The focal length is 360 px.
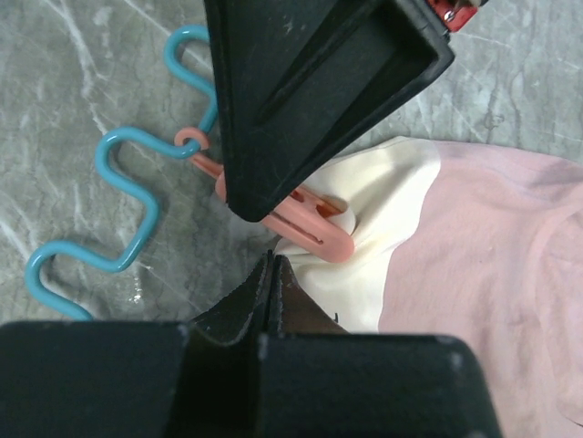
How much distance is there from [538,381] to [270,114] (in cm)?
19.2

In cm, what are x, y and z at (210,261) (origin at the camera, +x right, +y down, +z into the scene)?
(-3.3, 1.7, 14.9)

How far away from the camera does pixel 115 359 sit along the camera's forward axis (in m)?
0.032

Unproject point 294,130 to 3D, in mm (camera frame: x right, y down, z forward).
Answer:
(1, -27, 108)

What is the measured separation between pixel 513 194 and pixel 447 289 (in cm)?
6.1

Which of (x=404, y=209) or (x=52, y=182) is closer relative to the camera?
(x=52, y=182)

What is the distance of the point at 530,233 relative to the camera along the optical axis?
18.4 cm

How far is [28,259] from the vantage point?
13.2 centimetres

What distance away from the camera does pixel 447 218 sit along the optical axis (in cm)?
17.2

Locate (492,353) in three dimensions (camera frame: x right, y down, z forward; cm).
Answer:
(10.1, 6.6, 17.6)

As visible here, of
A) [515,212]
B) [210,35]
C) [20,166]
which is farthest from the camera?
[515,212]

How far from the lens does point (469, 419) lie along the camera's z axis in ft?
0.095

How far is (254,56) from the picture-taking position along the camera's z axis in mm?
96

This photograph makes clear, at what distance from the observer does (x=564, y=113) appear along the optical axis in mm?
200

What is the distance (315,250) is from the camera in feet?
0.479

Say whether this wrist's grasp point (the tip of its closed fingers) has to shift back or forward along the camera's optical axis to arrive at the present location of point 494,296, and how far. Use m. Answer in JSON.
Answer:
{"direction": "forward", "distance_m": 0.027}

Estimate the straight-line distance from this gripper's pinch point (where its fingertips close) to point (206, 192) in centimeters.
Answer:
4.2

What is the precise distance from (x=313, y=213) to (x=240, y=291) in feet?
0.166

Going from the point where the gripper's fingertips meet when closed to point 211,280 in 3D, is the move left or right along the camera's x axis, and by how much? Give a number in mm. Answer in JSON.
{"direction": "left", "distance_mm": 27}

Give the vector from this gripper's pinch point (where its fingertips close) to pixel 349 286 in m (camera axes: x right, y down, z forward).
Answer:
(0.032, 0.011, 0.008)

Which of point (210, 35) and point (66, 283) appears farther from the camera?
point (66, 283)

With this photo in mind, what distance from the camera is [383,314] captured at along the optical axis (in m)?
0.162

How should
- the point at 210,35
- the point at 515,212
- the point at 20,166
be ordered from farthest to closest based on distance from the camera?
the point at 515,212
the point at 20,166
the point at 210,35

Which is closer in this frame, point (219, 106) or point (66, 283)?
point (219, 106)

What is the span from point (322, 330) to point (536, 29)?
0.221 metres

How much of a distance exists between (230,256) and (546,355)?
171mm

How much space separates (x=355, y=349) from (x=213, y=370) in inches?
0.87
